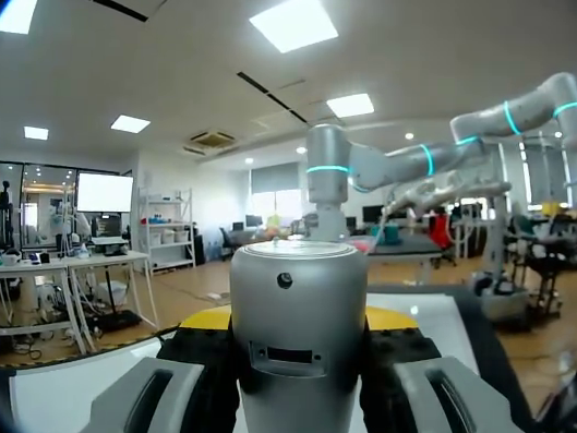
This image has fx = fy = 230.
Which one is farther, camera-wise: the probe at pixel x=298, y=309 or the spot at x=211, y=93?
the spot at x=211, y=93

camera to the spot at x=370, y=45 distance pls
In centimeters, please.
170.3 centimeters

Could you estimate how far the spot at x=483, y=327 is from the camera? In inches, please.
12.3 inches

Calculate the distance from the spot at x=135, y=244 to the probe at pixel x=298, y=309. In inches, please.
205.7 inches

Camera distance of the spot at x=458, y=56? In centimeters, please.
152.0 centimeters

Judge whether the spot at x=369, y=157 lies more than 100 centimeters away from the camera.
no

